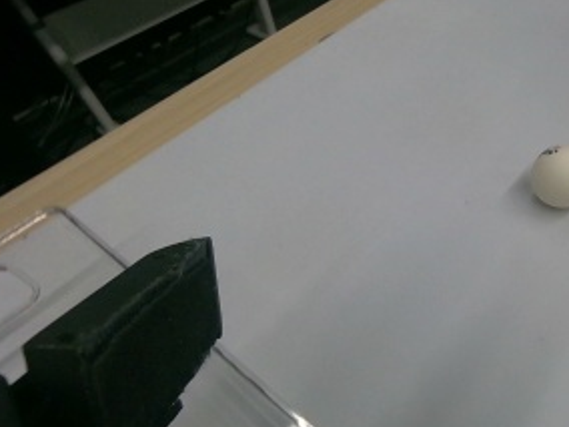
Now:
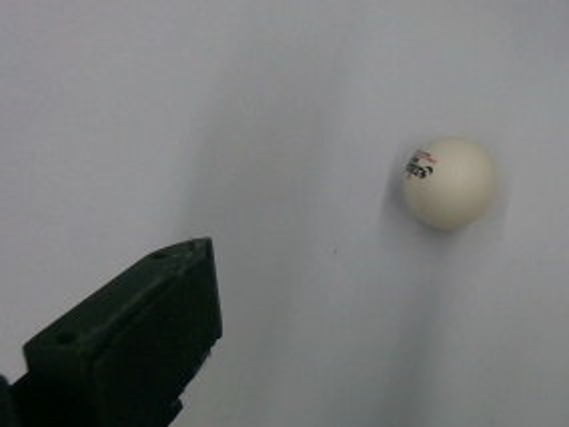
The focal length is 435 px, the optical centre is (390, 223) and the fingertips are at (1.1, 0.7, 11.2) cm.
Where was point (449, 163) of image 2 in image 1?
[567, 153]
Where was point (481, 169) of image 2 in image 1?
out of view
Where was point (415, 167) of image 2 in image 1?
[546, 151]
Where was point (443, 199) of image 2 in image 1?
[558, 171]
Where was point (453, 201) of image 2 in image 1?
[564, 174]
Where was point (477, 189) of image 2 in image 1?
out of view
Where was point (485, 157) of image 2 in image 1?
out of view
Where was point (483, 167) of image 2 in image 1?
out of view
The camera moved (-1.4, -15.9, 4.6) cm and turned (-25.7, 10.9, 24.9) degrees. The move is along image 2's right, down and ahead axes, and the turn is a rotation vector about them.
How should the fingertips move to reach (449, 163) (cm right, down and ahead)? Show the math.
Match in image 1: (567, 153)
Lens distortion: small
With the camera's turn undone = (567, 153) rotated by (25.7, -10.9, -24.9) degrees = (407, -132)
Parallax in y = -132 - 163 = -295 px
Pixels from centre = -132 - 223 = -355 px
Depth = (focal length * move down - pixels from centre * move ahead) / parallax = (435 * (-15.9) - (-355) * 4.6) / (-295) = (-6916.5 - (-1633)) / (-295) = -5283.5 / (-295) = 17.9 cm
Right of the camera = (x - centre x) * depth / focal length = (449 - 390) * 17.9 / 435 = 2.4 cm
Down from the camera = (y - centre y) * depth / focal length = (163 - 223) * 17.9 / 435 = -2.5 cm
From the fingertips = (right, down, depth) - fingertips = (2.4, -2.5, 17.9) - (1.1, 0.7, 11.2) = (1.3, -3.2, 6.7) cm
Between the fingers? no
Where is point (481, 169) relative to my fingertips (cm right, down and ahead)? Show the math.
Match in image 1: out of view, so can't triangulate
Depth ≈ 18.0 cm
Right of the camera = (x - centre x) * depth / focal length = (481 - 390) * 18.0 / 435 = 3.8 cm
Down from the camera = (y - centre y) * depth / focal length = (169 - 223) * 18.0 / 435 = -2.2 cm
From the fingertips = (right, down, depth) - fingertips = (3.8, -2.2, 18.0) - (1.1, 0.7, 11.2) = (2.7, -2.9, 6.8) cm
Between the fingers? no
